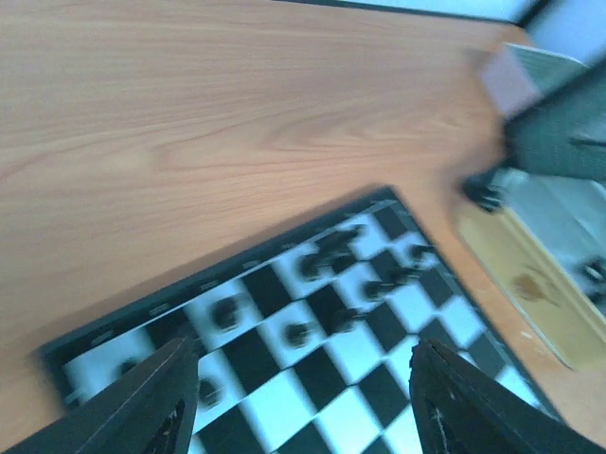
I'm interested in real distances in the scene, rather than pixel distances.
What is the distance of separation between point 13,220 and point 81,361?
101 millimetres

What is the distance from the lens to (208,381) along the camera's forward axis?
20.4 cm

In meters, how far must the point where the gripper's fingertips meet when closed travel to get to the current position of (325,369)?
0.147

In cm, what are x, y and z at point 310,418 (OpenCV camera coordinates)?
(0.6, 11.1, 21.4)

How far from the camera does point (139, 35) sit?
0.325m

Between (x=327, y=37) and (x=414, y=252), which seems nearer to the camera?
(x=414, y=252)

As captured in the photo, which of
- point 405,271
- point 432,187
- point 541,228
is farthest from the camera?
point 541,228

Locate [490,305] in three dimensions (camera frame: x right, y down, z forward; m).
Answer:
(0.172, 0.069, 0.331)

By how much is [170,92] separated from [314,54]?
17.6cm

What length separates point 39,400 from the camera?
0.187 m

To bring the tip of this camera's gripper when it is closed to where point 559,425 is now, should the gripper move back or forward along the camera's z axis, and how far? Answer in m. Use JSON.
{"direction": "back", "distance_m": 0.040}

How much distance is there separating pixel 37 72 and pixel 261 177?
18.2cm

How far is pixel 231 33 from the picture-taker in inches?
14.61

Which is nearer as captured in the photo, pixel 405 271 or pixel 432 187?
pixel 405 271

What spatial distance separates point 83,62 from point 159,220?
15.1 centimetres

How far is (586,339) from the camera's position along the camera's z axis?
0.994 feet

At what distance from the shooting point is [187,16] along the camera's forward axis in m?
0.359

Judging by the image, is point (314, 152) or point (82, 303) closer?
point (82, 303)

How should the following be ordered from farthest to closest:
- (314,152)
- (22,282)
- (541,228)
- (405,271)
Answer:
(541,228)
(314,152)
(405,271)
(22,282)

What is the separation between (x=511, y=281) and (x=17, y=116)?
415 millimetres

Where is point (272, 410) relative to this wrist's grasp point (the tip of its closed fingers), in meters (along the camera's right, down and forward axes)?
(-0.017, 0.068, 0.114)

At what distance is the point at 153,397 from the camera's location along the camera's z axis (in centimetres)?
7.7

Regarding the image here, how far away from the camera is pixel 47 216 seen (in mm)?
229

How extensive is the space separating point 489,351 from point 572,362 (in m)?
0.109

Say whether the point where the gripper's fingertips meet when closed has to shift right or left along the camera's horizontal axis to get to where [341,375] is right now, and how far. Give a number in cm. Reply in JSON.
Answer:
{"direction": "right", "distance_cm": 2.5}

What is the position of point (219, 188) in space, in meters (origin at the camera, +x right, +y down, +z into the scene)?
(-0.062, -0.030, 0.283)

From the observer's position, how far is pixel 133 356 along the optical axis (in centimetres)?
19.6
